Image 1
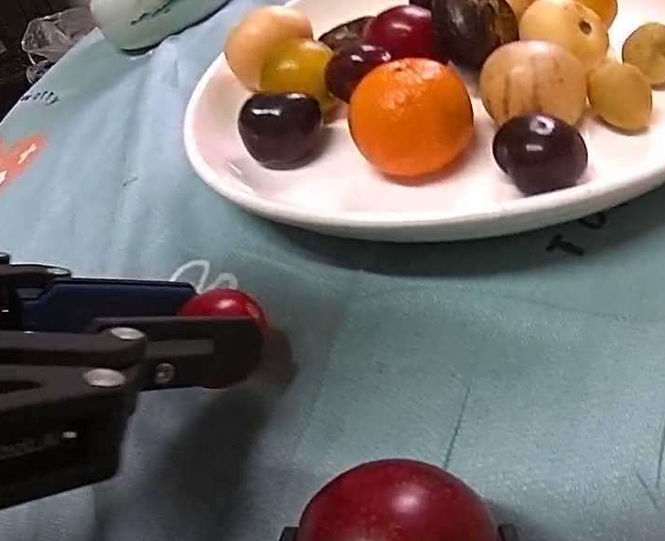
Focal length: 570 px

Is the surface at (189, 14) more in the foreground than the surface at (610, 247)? no
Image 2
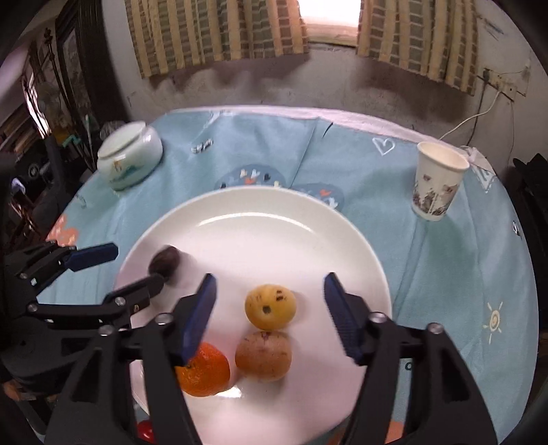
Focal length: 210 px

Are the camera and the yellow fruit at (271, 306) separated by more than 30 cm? no
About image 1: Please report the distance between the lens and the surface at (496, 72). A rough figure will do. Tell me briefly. I'd estimate 20 cm.
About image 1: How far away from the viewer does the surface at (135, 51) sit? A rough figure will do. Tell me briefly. It's 47 cm away.
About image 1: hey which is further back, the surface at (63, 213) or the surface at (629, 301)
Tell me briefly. The farther one is the surface at (63, 213).
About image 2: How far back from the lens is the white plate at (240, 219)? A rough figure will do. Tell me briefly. Roughly 23 cm.
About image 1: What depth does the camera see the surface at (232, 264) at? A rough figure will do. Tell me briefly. About 23 cm from the camera.
